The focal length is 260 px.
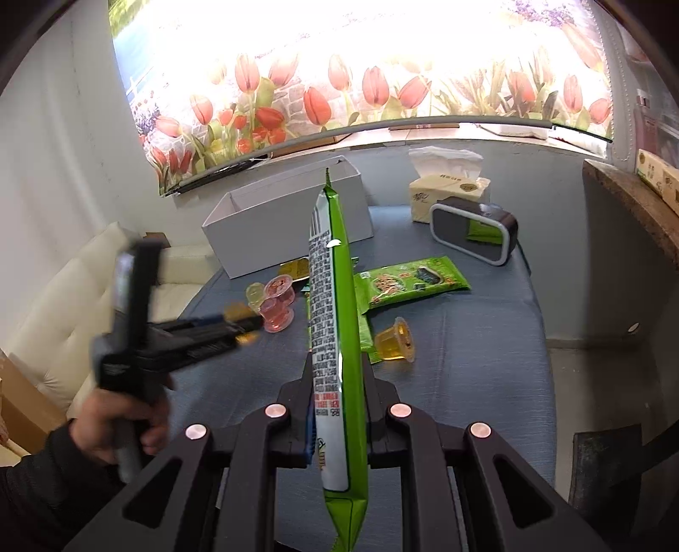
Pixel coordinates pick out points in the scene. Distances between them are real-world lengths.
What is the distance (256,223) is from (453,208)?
1.034ft

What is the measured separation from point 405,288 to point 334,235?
24.2 cm

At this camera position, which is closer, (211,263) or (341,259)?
(341,259)

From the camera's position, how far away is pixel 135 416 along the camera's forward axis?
0.14 meters

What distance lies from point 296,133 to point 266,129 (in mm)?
89

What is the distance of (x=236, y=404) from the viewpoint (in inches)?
10.54

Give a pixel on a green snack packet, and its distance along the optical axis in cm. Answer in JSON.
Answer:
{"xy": [333, 340], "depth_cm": 7.6}

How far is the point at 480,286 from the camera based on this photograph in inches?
12.07

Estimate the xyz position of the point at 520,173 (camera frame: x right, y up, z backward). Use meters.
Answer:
(0.436, 0.283, -0.451)

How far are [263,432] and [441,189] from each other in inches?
16.97

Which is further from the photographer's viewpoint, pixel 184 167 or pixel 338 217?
pixel 184 167

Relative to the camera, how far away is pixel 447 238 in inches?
14.92

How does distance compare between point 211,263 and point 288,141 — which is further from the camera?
point 211,263

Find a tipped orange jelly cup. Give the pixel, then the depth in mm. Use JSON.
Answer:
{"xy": [397, 344], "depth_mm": 251}

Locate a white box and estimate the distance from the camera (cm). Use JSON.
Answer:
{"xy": [289, 221], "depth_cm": 42.2}

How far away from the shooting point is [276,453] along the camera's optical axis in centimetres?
6.5

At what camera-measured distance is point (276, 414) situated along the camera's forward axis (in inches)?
2.91

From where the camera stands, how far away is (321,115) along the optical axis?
1.649ft

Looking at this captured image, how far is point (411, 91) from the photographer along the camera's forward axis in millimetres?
406

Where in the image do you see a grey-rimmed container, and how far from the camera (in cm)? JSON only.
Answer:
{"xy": [475, 232], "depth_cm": 32.6}

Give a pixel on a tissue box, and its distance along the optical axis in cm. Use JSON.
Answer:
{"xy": [450, 191], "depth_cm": 37.4}

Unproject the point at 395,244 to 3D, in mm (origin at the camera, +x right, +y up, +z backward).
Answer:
(102, 83, -428)
